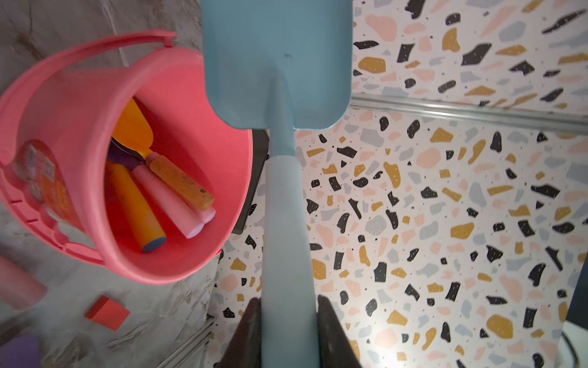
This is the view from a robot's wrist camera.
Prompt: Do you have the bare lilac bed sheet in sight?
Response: No.

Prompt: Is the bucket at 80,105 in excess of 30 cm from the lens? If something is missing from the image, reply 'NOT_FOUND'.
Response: No.

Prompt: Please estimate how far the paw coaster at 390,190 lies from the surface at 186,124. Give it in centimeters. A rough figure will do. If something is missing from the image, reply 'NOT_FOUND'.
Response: NOT_FOUND

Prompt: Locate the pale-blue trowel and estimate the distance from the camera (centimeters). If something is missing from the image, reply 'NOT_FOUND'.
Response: 276,63, 11 cm

